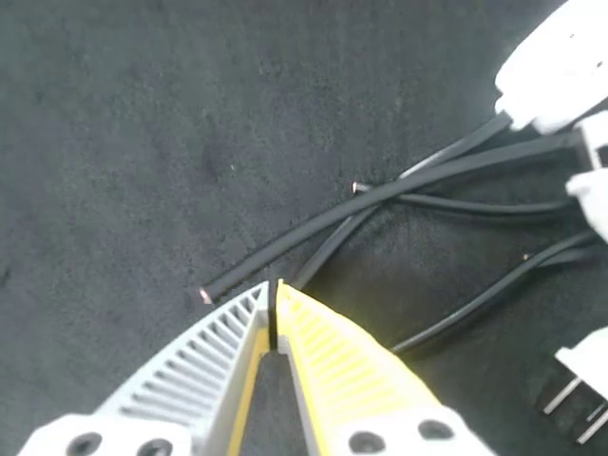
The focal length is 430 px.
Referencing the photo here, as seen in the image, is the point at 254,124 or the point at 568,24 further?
the point at 254,124

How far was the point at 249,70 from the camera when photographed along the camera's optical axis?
6.26 inches

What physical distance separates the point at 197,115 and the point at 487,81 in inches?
4.10

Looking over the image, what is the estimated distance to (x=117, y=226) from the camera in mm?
155

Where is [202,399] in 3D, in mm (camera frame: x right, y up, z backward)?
(-17, -34, -83)

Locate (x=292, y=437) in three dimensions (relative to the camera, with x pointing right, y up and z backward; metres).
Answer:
(-0.001, -0.070, -0.140)

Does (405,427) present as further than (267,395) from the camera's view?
No

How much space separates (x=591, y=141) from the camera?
0.431 feet

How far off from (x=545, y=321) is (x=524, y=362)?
15mm

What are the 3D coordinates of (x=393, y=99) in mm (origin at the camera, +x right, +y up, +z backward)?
(35, 44, -154)

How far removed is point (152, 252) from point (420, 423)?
10.9cm

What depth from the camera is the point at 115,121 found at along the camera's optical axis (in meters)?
0.161

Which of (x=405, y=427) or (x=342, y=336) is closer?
(x=405, y=427)

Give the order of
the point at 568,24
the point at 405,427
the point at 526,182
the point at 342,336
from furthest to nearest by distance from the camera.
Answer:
the point at 526,182 → the point at 568,24 → the point at 342,336 → the point at 405,427

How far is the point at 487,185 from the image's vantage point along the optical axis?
0.147 meters

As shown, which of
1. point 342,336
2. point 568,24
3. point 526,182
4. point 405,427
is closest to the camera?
point 405,427

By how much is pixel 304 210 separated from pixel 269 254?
2.0 centimetres

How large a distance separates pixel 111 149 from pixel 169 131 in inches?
0.88

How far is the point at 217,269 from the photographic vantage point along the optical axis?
0.150 m

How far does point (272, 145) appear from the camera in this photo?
0.155 metres

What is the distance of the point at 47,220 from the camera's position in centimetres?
15.8

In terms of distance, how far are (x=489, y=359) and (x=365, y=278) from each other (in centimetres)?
4.6

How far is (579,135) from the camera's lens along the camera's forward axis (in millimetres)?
134
